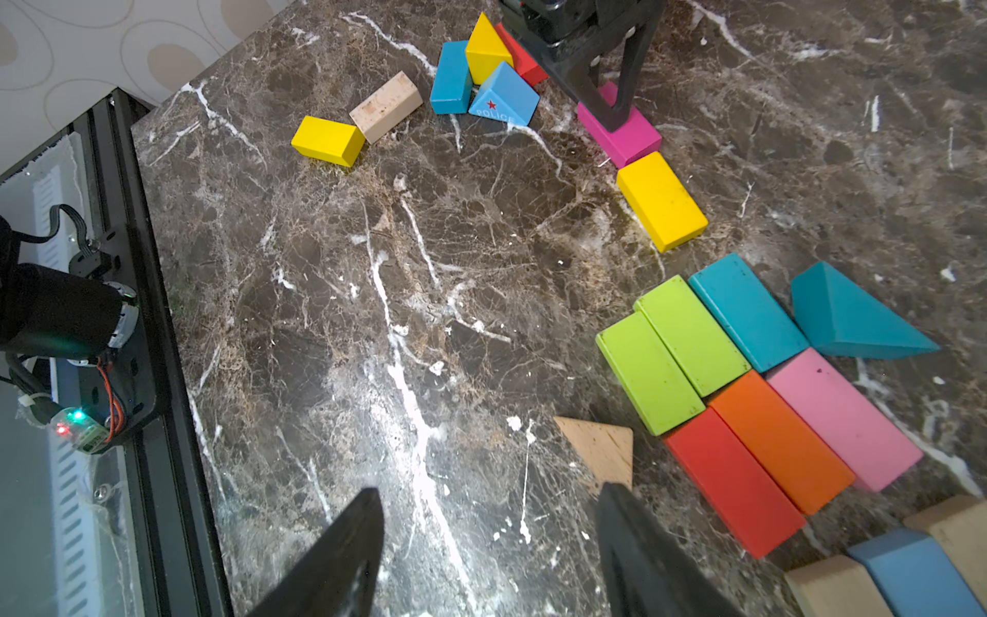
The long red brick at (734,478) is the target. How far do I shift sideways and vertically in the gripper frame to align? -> 0.120 meters to the right / 0.062 meters down
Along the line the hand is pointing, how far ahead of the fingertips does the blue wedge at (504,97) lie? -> roughly 0.242 meters
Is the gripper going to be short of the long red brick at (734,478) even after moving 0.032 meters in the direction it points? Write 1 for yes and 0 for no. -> 1
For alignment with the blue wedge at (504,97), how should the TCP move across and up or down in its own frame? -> 0.007 meters to the right / 0.103 meters up
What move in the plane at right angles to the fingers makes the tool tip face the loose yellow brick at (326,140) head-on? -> 0.148 meters to the left / 0.074 meters up
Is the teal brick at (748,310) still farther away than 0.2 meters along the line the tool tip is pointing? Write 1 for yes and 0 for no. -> 0
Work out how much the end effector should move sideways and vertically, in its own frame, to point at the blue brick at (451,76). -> 0.037 meters to the left / 0.119 meters up
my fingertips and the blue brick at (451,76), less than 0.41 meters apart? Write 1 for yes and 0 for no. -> 1
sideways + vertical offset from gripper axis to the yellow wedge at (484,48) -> 0.009 meters to the left / 0.136 meters up
